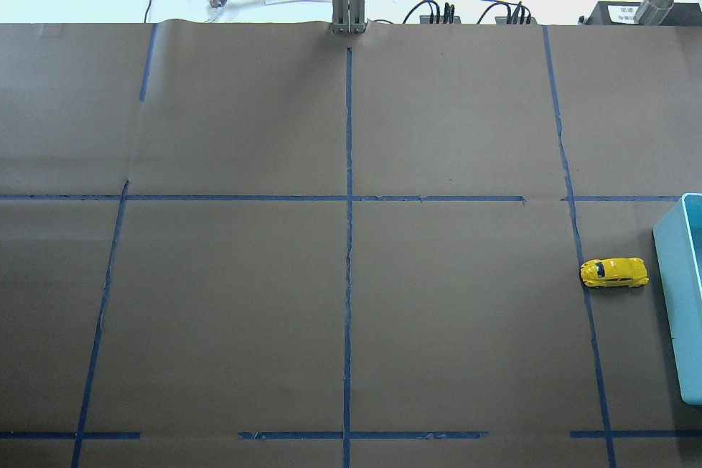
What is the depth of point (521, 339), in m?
0.81
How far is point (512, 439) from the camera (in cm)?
75.7
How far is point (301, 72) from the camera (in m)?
0.99
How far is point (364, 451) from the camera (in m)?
0.75
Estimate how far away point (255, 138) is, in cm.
94.0
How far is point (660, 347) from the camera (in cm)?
81.2
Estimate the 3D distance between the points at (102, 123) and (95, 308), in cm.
36.2
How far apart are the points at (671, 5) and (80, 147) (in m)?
1.24
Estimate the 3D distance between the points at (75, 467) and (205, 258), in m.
0.36
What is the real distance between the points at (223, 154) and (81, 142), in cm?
26.7
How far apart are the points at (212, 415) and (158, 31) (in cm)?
77.3
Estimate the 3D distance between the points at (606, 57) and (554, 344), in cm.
61.2
